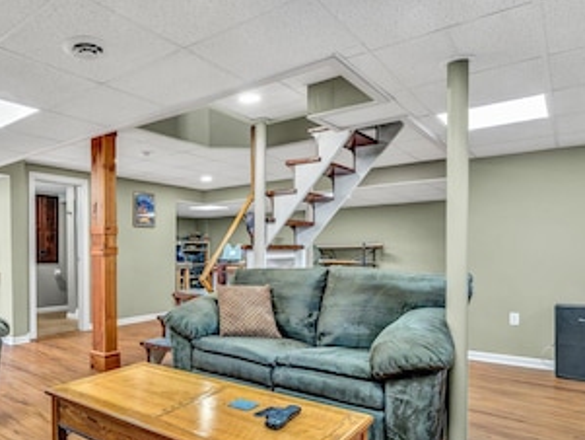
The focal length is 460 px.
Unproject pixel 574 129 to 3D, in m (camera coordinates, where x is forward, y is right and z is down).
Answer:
(4.41, 2.12, -0.68)

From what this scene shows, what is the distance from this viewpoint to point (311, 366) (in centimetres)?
266

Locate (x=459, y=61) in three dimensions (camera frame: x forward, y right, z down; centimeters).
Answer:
(280, 81, -81)

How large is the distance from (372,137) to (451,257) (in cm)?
217

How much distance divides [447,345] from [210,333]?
1574 millimetres

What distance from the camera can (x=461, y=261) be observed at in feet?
8.82

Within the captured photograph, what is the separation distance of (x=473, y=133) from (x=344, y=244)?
3700 millimetres

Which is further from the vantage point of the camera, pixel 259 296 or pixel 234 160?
pixel 234 160

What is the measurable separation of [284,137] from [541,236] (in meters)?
2.62

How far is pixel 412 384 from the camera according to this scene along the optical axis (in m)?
2.38

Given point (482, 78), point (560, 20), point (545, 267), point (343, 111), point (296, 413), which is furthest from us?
point (545, 267)

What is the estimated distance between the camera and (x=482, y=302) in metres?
5.29

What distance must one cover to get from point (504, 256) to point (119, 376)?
423cm

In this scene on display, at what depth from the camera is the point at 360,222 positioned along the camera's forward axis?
7746 mm

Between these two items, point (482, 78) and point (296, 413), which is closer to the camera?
point (296, 413)

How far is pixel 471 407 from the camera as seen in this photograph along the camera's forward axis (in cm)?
365

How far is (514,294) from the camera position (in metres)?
5.18

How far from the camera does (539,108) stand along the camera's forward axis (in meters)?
3.78

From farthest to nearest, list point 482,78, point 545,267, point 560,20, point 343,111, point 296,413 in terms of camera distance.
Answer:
point 545,267
point 343,111
point 482,78
point 560,20
point 296,413

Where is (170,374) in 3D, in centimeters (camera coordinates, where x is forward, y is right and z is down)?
(231, -67, 83)

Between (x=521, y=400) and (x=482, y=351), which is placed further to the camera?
(x=482, y=351)

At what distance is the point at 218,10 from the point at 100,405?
1.78 meters

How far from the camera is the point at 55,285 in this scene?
745 centimetres
